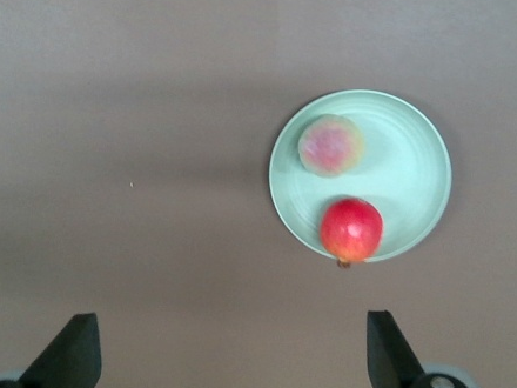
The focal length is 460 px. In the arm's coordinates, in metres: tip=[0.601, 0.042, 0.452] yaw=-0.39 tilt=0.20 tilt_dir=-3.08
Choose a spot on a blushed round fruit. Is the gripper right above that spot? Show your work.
Blushed round fruit: at (333, 145)
Where the gripper would land: (310, 138)
Gap right in the image: about 0.026 m
Gap up in the image: about -0.006 m
Image right, in the arm's axes = (cos(yaw), sin(yaw)) = (cos(-0.39), sin(-0.39)) = (0.925, -0.380)
Image up, in the arm's axes = (-sin(yaw), cos(yaw)) = (0.380, 0.925)
Move = gap right * image right + gap up * image up = 0.026 * (0.925, -0.380) + (-0.006) * (0.380, 0.925) = (0.022, -0.015) m
New position = tip + move = (0.601, 0.042) + (0.022, -0.015) = (0.623, 0.027) m
Length of the move = sqrt(0.022^2 + (-0.015)^2) = 0.027 m
Lined up (within 0.02 m)? 0.027 >= 0.02, so no
